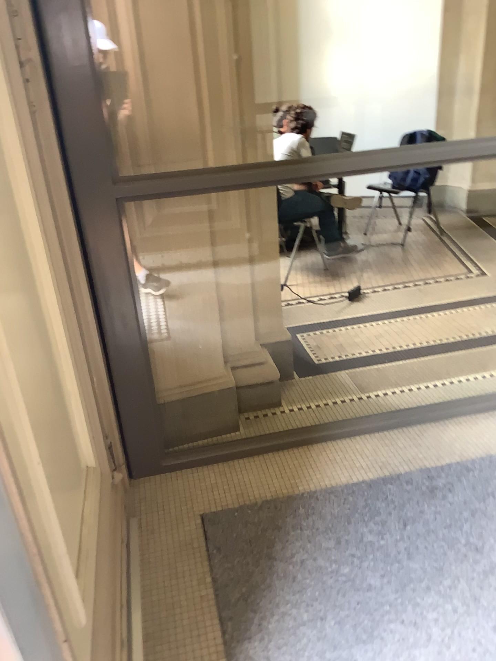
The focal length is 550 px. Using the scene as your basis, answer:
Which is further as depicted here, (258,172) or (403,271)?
(403,271)

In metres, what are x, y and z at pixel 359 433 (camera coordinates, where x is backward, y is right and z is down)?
(-2.39, 0.48, 0.46)

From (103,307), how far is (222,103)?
0.94 meters

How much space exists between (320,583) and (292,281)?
2609mm

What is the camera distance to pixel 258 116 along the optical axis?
2.35 meters

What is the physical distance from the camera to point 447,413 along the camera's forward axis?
2459 mm

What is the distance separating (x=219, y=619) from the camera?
1619 mm

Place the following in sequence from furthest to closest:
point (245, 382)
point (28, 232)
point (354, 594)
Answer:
1. point (245, 382)
2. point (354, 594)
3. point (28, 232)

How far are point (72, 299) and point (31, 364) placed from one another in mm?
601

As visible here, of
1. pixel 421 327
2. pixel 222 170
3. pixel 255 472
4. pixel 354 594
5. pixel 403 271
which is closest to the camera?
pixel 354 594

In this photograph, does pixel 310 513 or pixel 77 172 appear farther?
pixel 310 513

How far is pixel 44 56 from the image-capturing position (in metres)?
1.57

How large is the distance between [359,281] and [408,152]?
2.09m

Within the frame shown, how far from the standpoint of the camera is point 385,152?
1941 millimetres

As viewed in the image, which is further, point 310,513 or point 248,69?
point 248,69

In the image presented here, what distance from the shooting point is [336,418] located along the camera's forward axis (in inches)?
96.8

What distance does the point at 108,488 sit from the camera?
5.67 feet

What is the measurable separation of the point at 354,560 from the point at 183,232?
132 cm

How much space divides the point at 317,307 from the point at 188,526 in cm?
201

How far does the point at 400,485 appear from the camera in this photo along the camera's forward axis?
82.0 inches

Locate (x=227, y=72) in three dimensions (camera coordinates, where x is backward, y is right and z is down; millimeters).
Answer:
(-2131, -84, -998)

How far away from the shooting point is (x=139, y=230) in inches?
79.5

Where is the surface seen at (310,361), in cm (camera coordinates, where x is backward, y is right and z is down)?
(-295, 33, 18)
